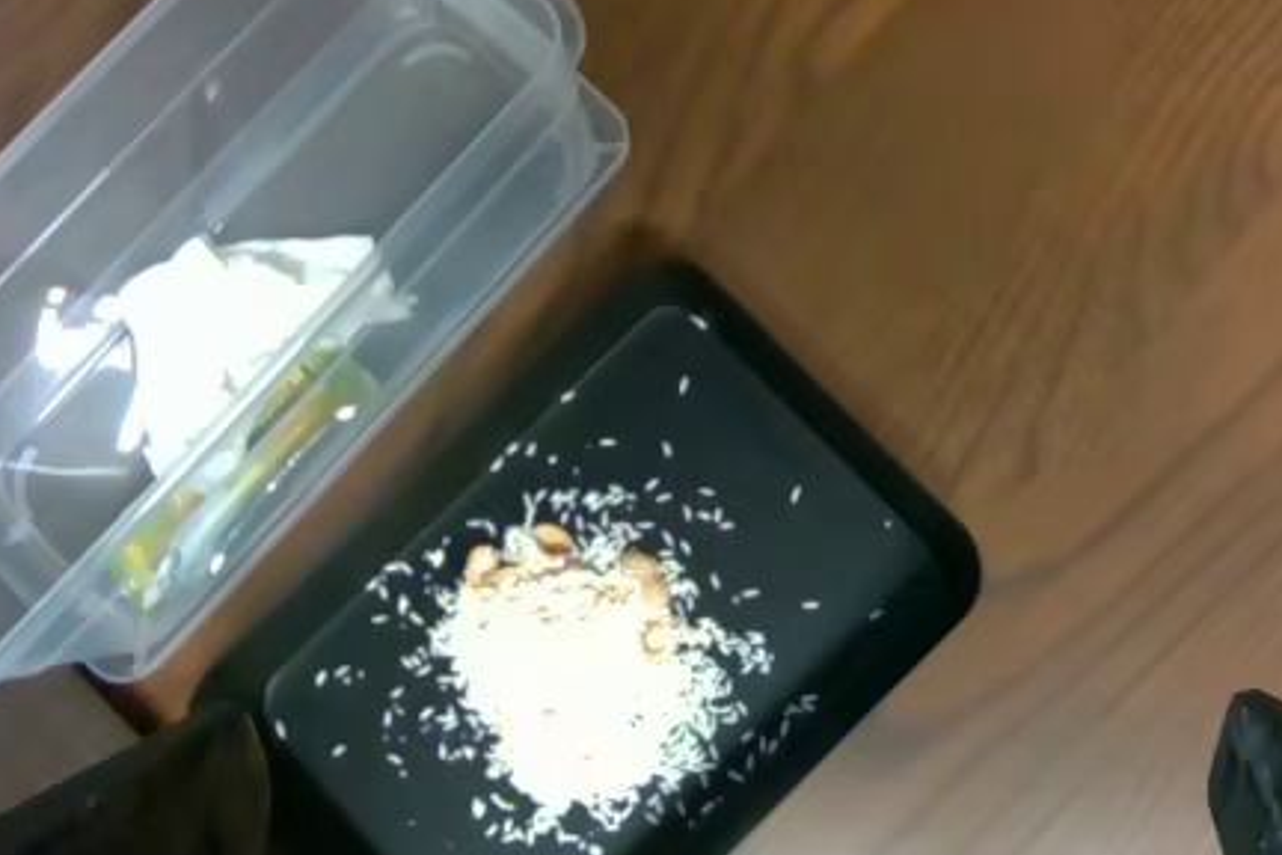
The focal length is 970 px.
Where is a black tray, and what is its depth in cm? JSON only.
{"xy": [689, 411], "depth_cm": 41.2}
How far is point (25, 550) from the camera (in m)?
0.41
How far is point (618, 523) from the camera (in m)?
0.41
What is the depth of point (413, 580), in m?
0.41
